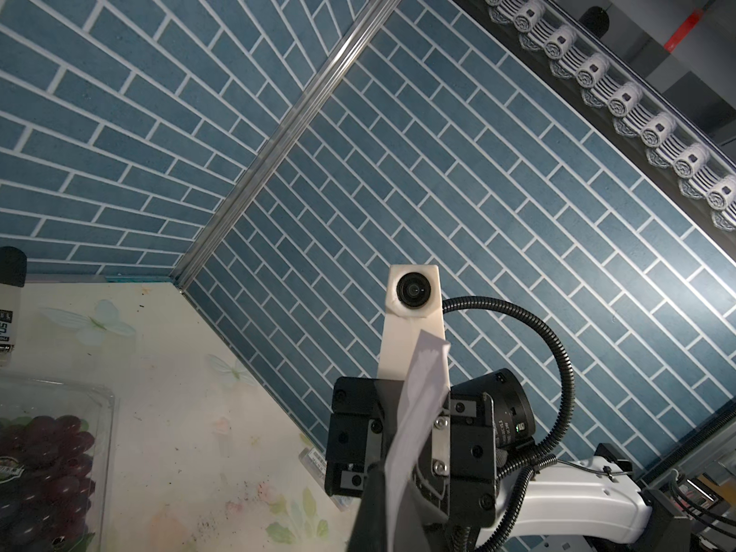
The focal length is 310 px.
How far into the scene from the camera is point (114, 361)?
48.9 centimetres

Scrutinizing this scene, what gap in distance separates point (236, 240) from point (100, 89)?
365mm

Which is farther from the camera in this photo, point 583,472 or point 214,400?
point 214,400

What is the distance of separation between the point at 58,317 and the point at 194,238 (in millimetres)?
311

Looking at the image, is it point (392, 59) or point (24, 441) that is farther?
point (392, 59)

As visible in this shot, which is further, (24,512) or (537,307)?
(537,307)

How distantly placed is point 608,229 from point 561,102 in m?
0.257

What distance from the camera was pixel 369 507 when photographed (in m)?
0.071

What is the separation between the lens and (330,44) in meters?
0.681

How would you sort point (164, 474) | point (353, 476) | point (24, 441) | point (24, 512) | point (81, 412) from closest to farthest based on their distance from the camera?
1. point (353, 476)
2. point (24, 512)
3. point (24, 441)
4. point (81, 412)
5. point (164, 474)

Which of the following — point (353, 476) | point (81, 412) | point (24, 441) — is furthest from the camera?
point (81, 412)

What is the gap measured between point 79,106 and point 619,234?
0.893m

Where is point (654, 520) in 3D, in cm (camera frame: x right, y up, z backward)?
(29.1, -23.1, -28.1)

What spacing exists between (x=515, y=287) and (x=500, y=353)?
13.4 centimetres

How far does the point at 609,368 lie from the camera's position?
588mm

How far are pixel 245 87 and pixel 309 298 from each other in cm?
40.2

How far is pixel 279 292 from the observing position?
745 mm

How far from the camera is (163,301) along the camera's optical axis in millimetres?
668

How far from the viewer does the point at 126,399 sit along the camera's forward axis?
0.457 m

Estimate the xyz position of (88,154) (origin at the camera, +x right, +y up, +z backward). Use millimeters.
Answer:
(-398, 161, -479)

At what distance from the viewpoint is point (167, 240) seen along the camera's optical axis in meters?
0.696

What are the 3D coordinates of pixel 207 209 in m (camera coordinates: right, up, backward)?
(-0.357, 0.136, -0.726)

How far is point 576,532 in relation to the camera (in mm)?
287
